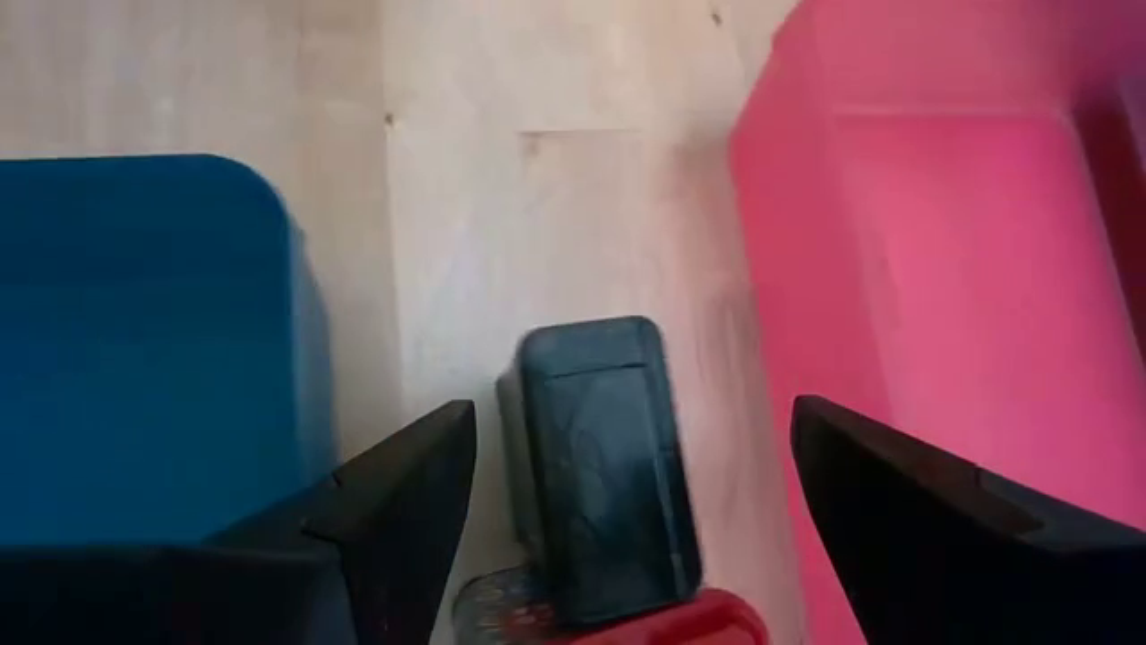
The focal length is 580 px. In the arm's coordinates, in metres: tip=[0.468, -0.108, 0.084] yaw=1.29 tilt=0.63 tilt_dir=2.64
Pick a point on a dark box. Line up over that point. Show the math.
Dark box: pixel (600, 455)
Spot straight below the gripper: (623, 427)
Offset right in the picture ≈ -0.005 m
Offset up in the picture ≈ -0.006 m
Picture right, in the arm's axes = (cos(yaw), sin(yaw)) = (cos(1.29), sin(1.29)) = (0.277, 0.961)
Picture up, in the arm's axes = (-sin(yaw), cos(yaw)) = (-0.961, 0.277)
Move = offset right × picture right + offset up × picture up = -0.005 × (0.277, 0.961) + (-0.006) × (-0.961, 0.277) = (0.004, -0.006) m
New position = tip + move = (0.468, -0.108) + (0.004, -0.006) = (0.472, -0.114) m
Length of the move = √(0.004² + (-0.006)²) = 0.007 m
Already lined up (within 0.02 m)? 0.007 < 0.02, so yes
